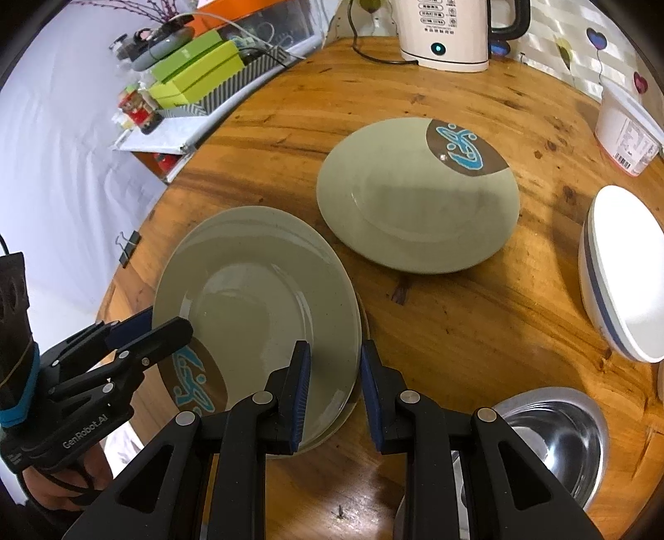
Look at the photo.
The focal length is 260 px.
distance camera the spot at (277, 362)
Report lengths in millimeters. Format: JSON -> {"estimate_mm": 134}
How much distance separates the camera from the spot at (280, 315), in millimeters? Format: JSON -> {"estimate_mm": 139}
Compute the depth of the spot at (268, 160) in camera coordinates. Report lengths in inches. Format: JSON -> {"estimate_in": 9.4}
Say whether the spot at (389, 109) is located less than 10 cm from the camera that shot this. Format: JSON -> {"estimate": false}
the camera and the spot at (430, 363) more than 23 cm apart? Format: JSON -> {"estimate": false}
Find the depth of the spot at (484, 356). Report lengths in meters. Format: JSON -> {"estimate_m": 0.128}
